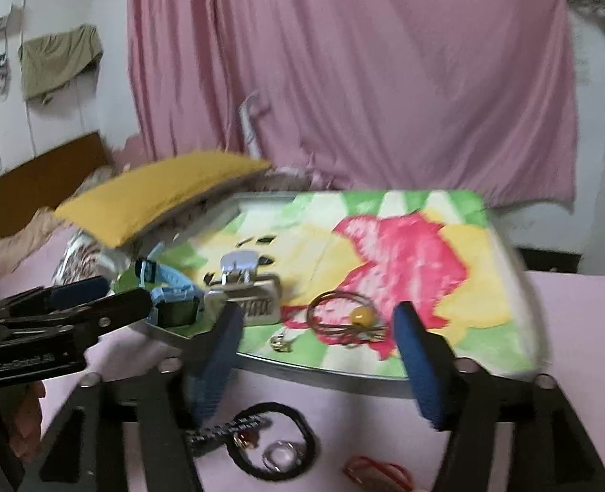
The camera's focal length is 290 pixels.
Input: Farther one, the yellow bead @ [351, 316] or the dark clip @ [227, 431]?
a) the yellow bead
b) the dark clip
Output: a)
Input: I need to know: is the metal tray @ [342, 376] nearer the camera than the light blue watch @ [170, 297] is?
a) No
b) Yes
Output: b)
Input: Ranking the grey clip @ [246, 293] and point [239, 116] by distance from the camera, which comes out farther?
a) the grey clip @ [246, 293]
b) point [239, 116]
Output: b)
